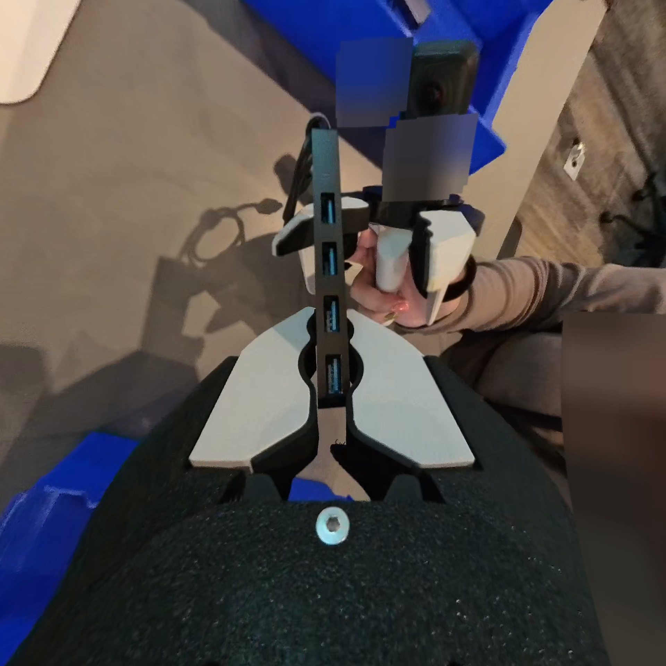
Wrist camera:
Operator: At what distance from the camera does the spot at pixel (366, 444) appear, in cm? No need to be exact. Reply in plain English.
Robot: Looking through the camera, the spot at pixel (366, 444) is about 7 cm away.
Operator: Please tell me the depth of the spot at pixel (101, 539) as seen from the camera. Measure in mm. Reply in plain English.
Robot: From where the picture was taken, the spot at pixel (101, 539) is about 50 mm away.
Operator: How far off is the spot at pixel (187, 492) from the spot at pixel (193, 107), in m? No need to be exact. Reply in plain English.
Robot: From the spot at pixel (193, 107) to the spot at pixel (187, 492) it is 0.32 m.
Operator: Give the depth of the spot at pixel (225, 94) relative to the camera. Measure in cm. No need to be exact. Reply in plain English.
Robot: Seen from the camera, the spot at pixel (225, 94) lies at a depth of 26 cm.
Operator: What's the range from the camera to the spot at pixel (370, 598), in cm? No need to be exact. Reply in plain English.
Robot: The spot at pixel (370, 598) appears at a camera distance of 4 cm.
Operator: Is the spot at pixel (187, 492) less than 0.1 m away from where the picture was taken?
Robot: Yep
